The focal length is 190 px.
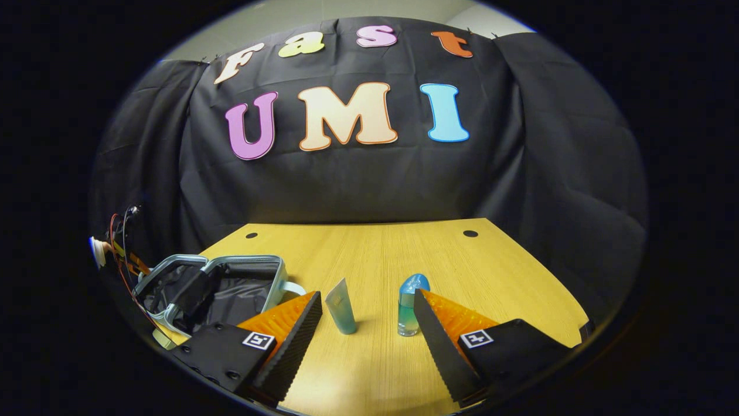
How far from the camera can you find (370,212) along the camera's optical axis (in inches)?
29.39

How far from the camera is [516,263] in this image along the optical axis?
39.6cm

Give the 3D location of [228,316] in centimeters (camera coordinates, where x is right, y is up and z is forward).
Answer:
(-29.1, -25.1, 23.8)

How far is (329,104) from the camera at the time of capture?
626mm

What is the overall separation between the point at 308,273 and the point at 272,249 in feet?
0.686

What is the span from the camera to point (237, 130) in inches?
25.06

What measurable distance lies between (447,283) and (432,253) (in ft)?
0.482

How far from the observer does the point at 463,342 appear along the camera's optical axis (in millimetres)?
60

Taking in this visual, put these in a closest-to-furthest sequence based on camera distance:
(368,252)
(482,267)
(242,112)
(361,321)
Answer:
(361,321)
(482,267)
(368,252)
(242,112)

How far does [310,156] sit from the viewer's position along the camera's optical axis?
676mm

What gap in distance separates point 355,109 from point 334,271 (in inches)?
25.50

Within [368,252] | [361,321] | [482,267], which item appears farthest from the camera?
[368,252]

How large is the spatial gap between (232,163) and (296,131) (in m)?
0.360

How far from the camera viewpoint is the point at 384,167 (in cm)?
69.1

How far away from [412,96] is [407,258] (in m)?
0.683

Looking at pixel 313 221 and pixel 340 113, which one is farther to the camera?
pixel 313 221

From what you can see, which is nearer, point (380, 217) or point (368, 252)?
point (368, 252)

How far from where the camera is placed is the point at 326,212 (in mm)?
749

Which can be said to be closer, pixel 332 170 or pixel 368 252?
pixel 368 252

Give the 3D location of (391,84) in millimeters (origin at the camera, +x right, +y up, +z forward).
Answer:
(89, 579, 612)

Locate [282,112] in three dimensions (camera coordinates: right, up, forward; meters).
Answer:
(-0.358, 0.450, 0.624)

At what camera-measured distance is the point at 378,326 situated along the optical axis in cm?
27.8

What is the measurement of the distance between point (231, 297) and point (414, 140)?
2.641ft
